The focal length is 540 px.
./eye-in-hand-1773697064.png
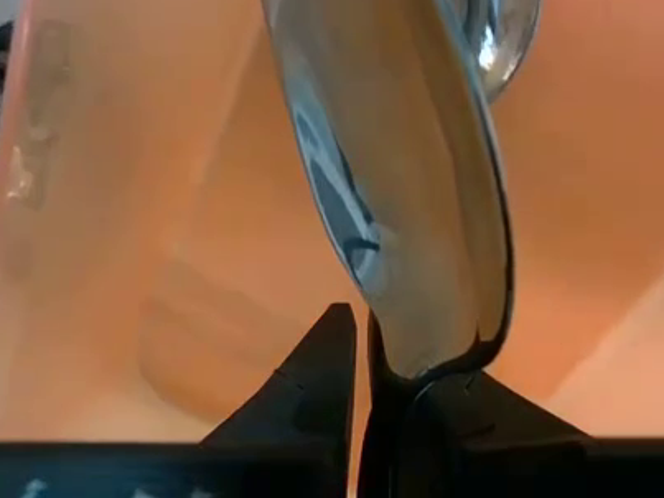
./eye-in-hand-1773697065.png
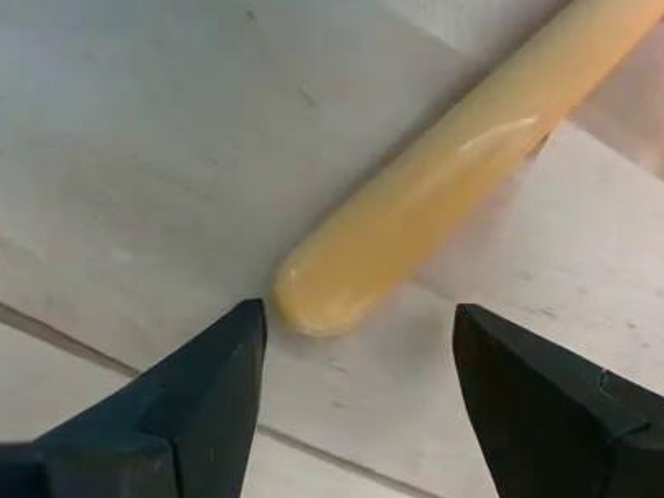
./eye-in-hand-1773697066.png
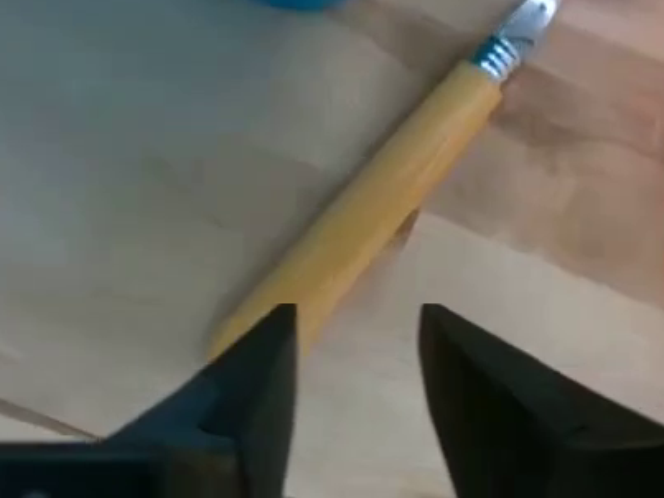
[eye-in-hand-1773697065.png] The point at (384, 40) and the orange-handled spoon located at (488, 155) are 3 cm apart.
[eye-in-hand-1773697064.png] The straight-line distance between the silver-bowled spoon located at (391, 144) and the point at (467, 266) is 2 cm.
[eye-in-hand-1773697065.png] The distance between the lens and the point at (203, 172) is 10 cm.
